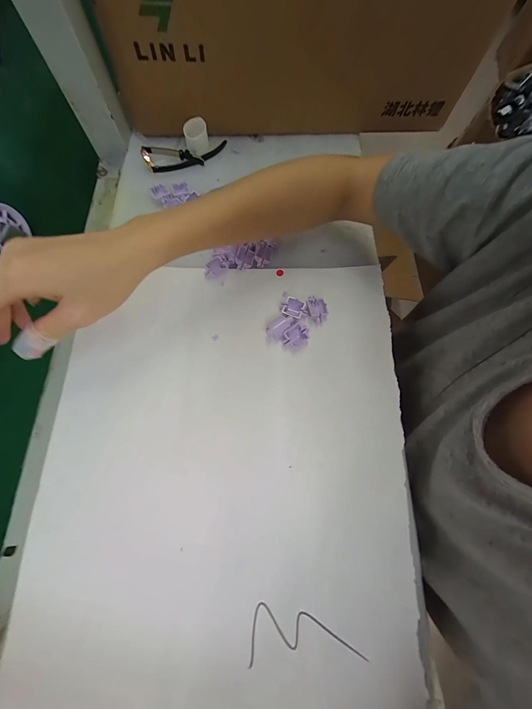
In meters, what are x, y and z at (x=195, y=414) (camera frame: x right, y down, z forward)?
(-0.077, 0.066, 0.308)

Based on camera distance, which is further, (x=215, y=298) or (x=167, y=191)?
(x=167, y=191)

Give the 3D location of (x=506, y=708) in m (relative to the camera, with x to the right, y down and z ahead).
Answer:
(0.130, 0.192, 0.153)

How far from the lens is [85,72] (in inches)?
10.98

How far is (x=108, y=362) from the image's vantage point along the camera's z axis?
0.916 ft

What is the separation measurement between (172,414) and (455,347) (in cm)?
27.2

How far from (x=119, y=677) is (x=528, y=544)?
0.289 m

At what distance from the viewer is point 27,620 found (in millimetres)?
204

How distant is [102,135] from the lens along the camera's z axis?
33.3 cm

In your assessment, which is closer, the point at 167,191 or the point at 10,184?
the point at 167,191

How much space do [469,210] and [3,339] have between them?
35.5cm

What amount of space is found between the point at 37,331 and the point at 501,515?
1.073ft

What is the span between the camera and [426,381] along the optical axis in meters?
0.264

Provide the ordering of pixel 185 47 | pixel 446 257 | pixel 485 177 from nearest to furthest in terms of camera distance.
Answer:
pixel 485 177, pixel 446 257, pixel 185 47

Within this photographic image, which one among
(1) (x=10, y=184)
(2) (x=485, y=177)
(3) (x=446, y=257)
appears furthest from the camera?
(1) (x=10, y=184)

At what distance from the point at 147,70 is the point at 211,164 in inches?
4.03

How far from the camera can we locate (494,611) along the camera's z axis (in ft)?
0.583

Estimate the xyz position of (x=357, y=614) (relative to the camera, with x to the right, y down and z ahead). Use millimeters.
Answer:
(79, 227, 246)

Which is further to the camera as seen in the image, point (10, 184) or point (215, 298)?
point (10, 184)

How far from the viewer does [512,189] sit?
17.8 cm

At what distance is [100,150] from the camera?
13.82 inches

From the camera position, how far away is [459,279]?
235mm

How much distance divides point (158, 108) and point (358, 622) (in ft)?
1.871
